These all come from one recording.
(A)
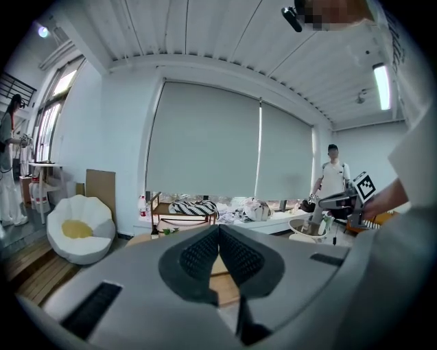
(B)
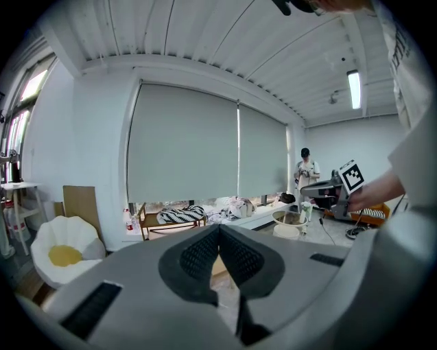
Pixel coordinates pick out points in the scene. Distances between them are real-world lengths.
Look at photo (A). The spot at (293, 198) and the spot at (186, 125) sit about 2.50 metres from each other.
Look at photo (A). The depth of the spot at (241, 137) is 1.58 metres.
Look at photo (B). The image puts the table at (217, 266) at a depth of 0.67 metres.
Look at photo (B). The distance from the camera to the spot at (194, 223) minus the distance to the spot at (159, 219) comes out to 0.41 metres.
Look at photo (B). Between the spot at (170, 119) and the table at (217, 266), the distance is 1.77 metres.
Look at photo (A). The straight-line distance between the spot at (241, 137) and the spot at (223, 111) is 0.51 metres.
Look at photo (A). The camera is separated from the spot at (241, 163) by 1.61 metres.
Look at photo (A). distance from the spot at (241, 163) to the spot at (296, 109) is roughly 1.80 metres
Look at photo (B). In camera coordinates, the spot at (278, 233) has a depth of 1.43 metres.
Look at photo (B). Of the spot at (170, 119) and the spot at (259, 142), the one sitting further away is the spot at (259, 142).
